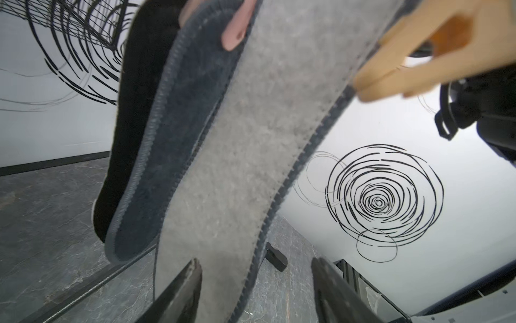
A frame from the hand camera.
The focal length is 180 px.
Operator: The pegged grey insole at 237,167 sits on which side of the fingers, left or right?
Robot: I'm going with left.
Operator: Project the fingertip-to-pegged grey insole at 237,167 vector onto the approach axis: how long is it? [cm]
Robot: About 3.0 cm along the axis.
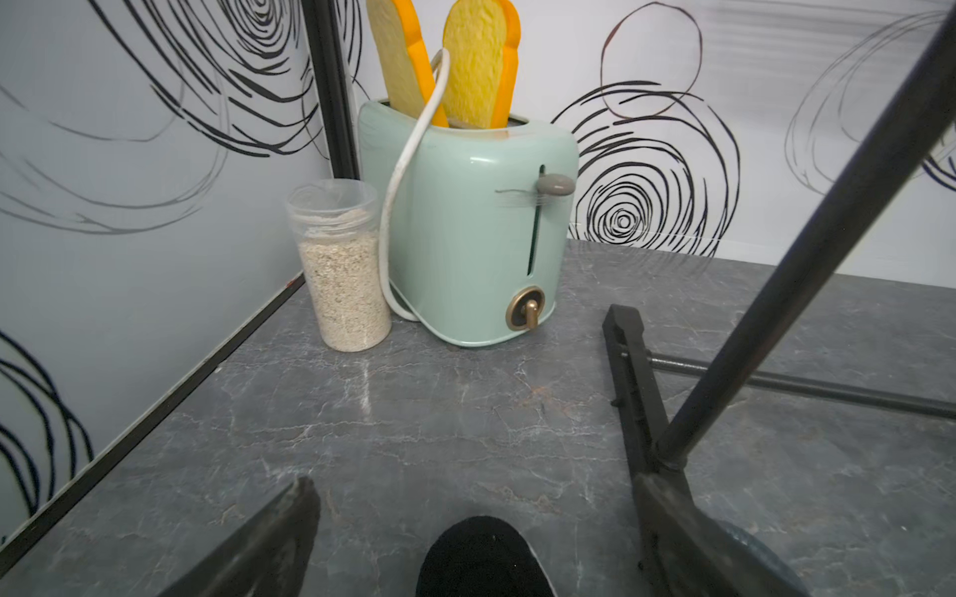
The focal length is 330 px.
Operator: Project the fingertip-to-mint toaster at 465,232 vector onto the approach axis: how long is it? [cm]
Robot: About 15.9 cm along the axis.
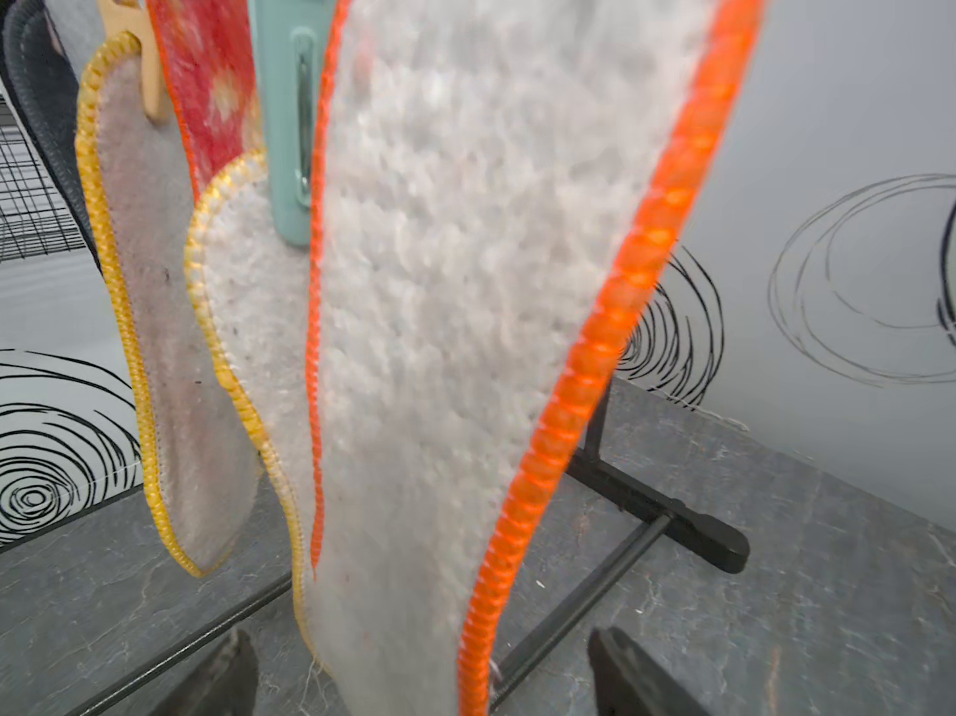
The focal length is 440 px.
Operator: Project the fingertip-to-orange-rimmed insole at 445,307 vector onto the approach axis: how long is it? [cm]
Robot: About 0.6 cm along the axis.
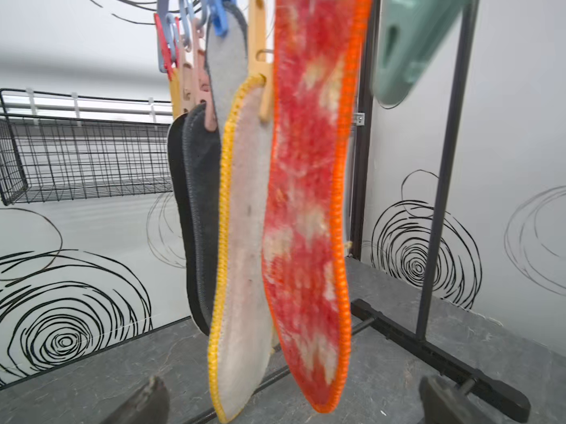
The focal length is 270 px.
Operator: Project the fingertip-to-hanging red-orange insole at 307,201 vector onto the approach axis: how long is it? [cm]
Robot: About 7.7 cm along the axis.
